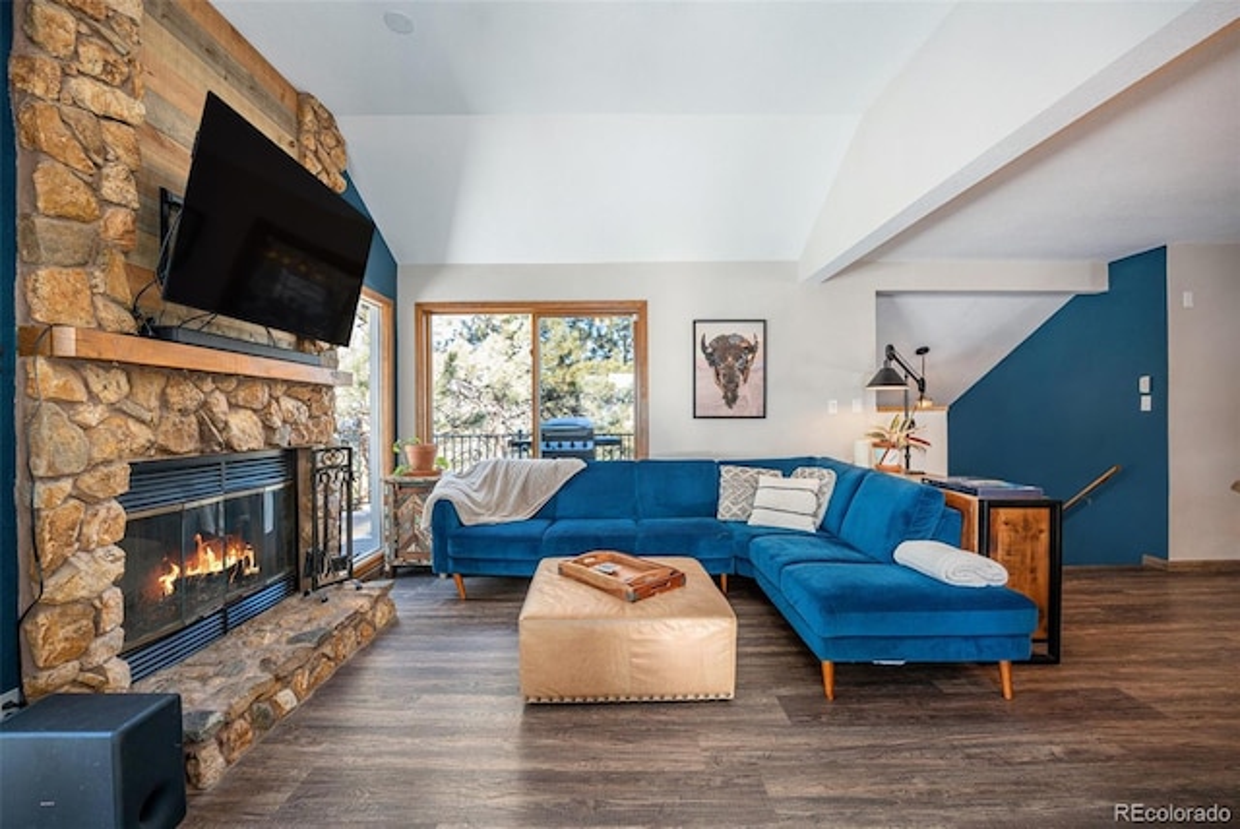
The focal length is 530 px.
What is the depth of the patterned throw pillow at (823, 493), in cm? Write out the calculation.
Edges: (793, 471), (821, 525)
Physical size ≈ 40.7 cm
Size in pixels = √((821 - 793)² + (525 - 471)²) = 61 px
Depth = focal length × physical size / size in pixels = 530 × 40.7 / 61 = 353.6 cm
